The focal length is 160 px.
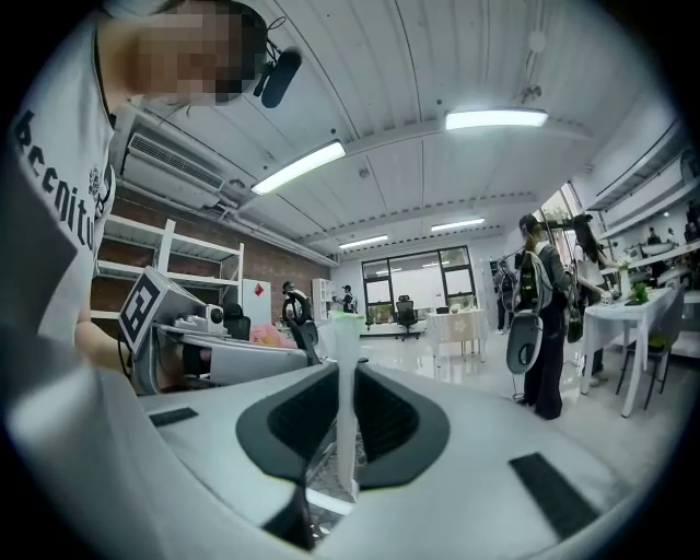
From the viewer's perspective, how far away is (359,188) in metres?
2.349

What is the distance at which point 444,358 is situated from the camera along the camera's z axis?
7.282ft

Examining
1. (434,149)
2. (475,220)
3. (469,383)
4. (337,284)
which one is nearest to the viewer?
(469,383)

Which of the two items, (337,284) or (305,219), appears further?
(337,284)

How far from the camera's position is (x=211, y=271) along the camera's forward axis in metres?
1.973

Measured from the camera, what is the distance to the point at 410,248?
443.8cm

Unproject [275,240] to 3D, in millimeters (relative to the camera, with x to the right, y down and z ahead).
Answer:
(-1370, -691, 2874)

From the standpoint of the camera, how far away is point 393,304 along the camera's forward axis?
443.9cm

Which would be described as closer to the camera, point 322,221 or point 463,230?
point 322,221

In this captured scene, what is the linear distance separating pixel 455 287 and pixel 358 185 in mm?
3557

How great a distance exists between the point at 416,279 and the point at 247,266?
3.998 metres

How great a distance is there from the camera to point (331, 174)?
6.603 feet

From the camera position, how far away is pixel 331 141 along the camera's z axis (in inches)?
48.00

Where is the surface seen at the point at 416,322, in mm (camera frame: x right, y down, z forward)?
(1665, 1113, 3844)

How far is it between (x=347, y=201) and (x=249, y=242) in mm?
1881

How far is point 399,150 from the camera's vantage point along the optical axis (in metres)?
1.662

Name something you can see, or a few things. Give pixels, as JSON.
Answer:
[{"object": "white straw", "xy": [347, 417]}]

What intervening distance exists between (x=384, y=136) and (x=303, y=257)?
3.296 metres
